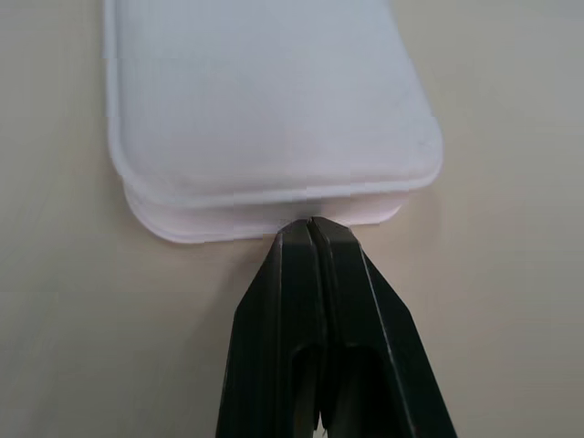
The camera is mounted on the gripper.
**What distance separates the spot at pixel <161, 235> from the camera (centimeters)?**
9.8

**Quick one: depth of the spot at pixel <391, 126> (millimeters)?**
102

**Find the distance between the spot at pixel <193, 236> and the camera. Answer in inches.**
3.8

